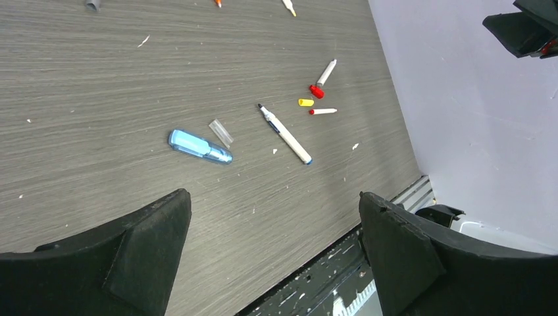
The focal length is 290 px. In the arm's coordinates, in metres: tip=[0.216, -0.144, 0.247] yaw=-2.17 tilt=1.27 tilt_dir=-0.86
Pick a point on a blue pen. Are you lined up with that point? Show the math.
Blue pen: pixel (187, 143)
Where the gripper would land if lowered straight down: (146, 223)
Error right in the picture ≈ 0.032 m
Error up in the picture ≈ 0.099 m
Picture right, in the arm's axes = (cos(yaw), sin(yaw)) = (cos(-2.17), sin(-2.17)) = (-0.564, -0.826)
Picture up, in the arm's axes = (-sin(yaw), cos(yaw)) = (0.826, -0.564)
Move = error right * picture right + error up * picture up = 0.032 * (-0.564, -0.826) + 0.099 * (0.826, -0.564) = (0.064, -0.082) m
New position = tip + move = (0.216, -0.144) + (0.064, -0.082) = (0.280, -0.226) m
Length of the move = sqrt(0.064^2 + (-0.082)^2) = 0.104 m
Lined up (within 0.02 m)? 0.104 >= 0.02, so no
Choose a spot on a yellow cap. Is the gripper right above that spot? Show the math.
Yellow cap: pixel (304, 102)
Where the gripper would land if lowered straight down: (146, 223)
Error right in the picture ≈ 0.247 m
Error up in the picture ≈ 0.233 m
Picture right, in the arm's axes = (cos(yaw), sin(yaw)) = (cos(-2.17), sin(-2.17)) = (-0.564, -0.826)
Picture up, in the arm's axes = (-sin(yaw), cos(yaw)) = (0.826, -0.564)
Move = error right * picture right + error up * picture up = 0.247 * (-0.564, -0.826) + 0.233 * (0.826, -0.564) = (0.053, -0.335) m
New position = tip + move = (0.216, -0.144) + (0.053, -0.335) = (0.269, -0.479) m
Length of the move = sqrt(0.053^2 + (-0.335)^2) = 0.339 m
Lined up (within 0.02 m)? 0.339 >= 0.02, so no
